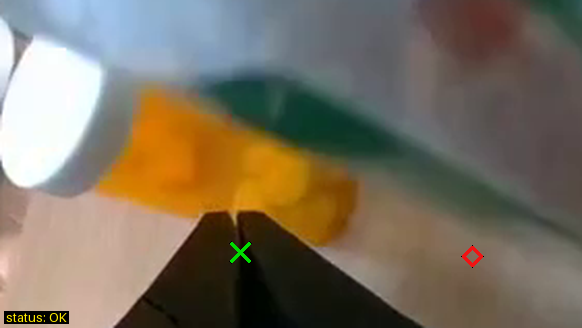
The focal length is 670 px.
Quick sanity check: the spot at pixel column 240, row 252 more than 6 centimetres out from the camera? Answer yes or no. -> Yes.
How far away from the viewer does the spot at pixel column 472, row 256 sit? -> Looks like 11.4 centimetres.
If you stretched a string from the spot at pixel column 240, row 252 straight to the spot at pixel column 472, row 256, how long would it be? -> Around 4.1 centimetres, point to point.
